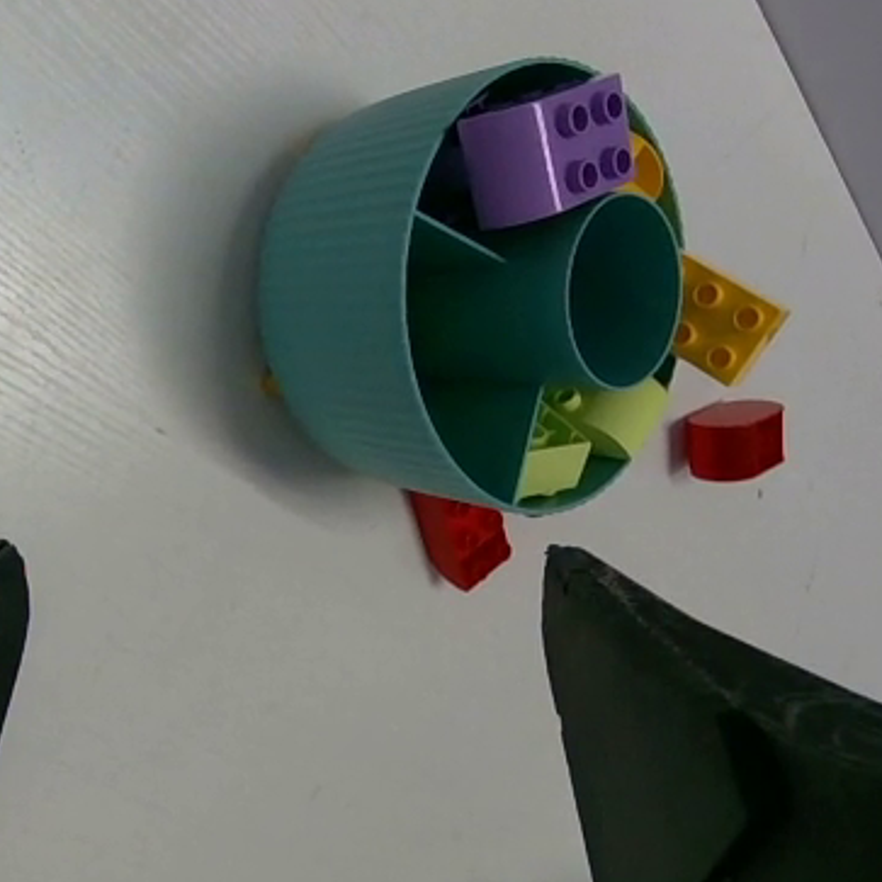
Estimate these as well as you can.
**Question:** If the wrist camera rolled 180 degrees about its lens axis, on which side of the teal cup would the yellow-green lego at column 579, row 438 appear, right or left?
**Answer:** left

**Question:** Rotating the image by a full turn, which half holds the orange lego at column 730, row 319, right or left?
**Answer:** right

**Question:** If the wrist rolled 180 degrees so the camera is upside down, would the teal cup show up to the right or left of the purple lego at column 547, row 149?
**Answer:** right

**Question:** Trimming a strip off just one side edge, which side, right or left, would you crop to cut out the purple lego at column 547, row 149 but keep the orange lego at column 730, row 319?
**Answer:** left

